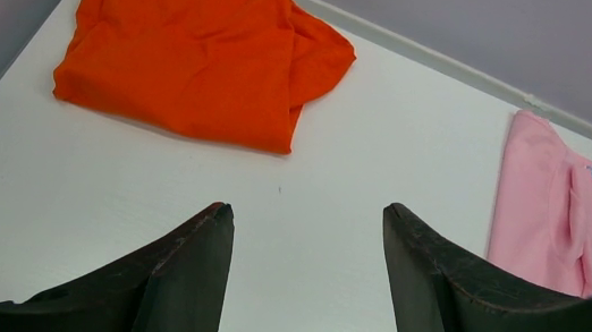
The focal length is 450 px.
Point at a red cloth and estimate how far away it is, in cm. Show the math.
Location: (183, 52)
Edges: (76, 17), (330, 89)
Apparent span = √((330 − 76)² + (89 − 17)²) = 264 px
Physical span ≈ 27.3 cm
Distance = focal length × physical span / apparent span = 450 × 27.3 / 264 = 46.5 cm
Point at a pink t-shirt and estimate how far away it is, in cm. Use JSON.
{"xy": [576, 229], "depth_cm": 54.7}
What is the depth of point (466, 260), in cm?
9.3
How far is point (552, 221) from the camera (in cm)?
54.6
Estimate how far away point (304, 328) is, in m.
0.400
